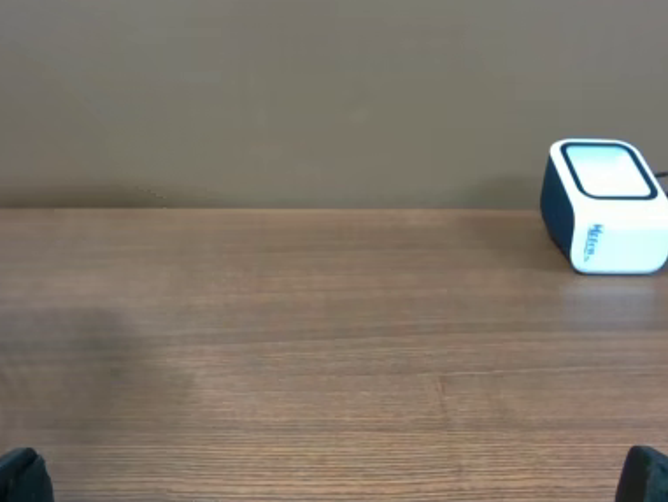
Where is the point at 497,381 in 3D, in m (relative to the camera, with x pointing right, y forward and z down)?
(0.109, 0.374, 0.087)

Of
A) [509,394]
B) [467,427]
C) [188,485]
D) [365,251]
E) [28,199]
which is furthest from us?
[28,199]

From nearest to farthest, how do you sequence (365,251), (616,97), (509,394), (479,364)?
(509,394) < (479,364) < (365,251) < (616,97)

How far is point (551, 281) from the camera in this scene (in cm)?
48.9

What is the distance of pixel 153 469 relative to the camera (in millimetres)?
307

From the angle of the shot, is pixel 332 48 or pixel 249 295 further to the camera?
pixel 332 48

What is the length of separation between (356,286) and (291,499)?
21.8 centimetres

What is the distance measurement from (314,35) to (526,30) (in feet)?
0.671

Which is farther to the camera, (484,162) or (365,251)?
(484,162)

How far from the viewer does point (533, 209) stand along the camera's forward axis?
2.063ft

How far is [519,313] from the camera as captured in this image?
0.447 m

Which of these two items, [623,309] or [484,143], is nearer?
[623,309]

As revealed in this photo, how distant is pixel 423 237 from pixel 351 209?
0.096 meters

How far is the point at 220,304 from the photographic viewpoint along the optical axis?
45.3 cm

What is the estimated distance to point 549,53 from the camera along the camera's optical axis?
565 mm

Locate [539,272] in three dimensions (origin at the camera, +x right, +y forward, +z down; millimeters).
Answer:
(183, 505, 20)

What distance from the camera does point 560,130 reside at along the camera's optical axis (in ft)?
1.969

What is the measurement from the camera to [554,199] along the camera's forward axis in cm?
53.6

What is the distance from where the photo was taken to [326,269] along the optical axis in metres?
0.504

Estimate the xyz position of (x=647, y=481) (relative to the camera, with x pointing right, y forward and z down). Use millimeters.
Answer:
(48, 85, 36)

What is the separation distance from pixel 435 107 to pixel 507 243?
0.515 ft

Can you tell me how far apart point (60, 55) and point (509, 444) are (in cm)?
53.2

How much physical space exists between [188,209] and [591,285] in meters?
0.407
